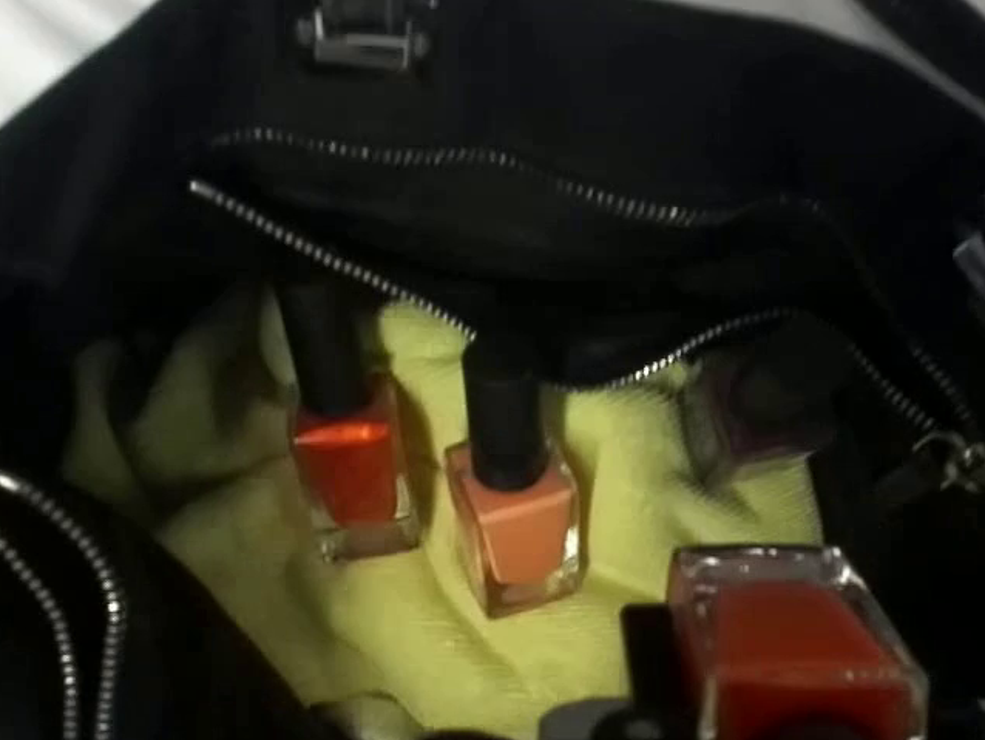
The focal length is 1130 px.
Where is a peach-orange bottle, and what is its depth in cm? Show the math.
Location: (513, 487)
Edge pixels: (448, 484), (564, 462)
Span in the image = √((564 - 448)² + (484 - 462)²) = 118 px
Actual span ≈ 2.8 cm
Distance from the camera = focal length × actual span / span in the image = 1130 × 2.8 / 118 = 26.8 cm
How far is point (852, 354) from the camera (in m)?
0.248
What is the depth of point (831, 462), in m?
0.284
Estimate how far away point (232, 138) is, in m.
0.217
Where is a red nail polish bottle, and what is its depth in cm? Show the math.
Location: (348, 456)
Edge pixels: (291, 424), (397, 407)
Span in the image = √((397 - 291)² + (424 - 407)²) = 107 px
Actual span ≈ 2.6 cm
Distance from the camera = focal length × actual span / span in the image = 1130 × 2.6 / 107 = 27.5 cm
